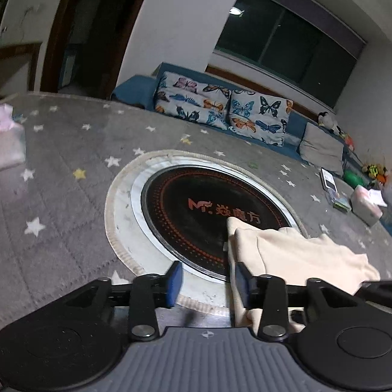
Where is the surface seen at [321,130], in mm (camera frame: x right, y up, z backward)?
(1309, 717, -2044)

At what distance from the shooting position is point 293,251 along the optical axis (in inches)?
10.17

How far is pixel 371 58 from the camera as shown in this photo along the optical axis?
1.947m

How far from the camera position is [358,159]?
6.751ft

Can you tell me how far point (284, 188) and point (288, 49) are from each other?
9.244ft

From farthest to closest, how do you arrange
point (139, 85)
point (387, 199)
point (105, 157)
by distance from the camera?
point (387, 199) → point (139, 85) → point (105, 157)

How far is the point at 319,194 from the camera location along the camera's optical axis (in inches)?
19.32

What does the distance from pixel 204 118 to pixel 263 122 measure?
59.0 centimetres

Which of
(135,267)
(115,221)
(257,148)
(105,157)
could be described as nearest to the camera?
(135,267)

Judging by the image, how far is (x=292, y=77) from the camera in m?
2.494

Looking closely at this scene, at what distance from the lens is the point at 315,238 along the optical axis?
301 mm

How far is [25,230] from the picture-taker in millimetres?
171

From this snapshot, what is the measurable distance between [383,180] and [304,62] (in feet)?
5.944

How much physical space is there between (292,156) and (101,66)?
292.2 centimetres

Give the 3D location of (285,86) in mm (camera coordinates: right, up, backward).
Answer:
(1053, 1342, -2316)

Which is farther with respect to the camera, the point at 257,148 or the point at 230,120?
the point at 230,120

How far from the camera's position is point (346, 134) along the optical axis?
2.272 meters

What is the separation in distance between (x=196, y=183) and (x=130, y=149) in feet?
0.406

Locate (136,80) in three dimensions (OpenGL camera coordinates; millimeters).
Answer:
(-429, 827, -1405)

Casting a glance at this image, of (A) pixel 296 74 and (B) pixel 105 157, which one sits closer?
(B) pixel 105 157

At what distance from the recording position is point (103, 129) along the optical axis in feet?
1.271

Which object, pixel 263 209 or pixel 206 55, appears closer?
pixel 263 209

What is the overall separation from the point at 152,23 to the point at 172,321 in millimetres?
2151
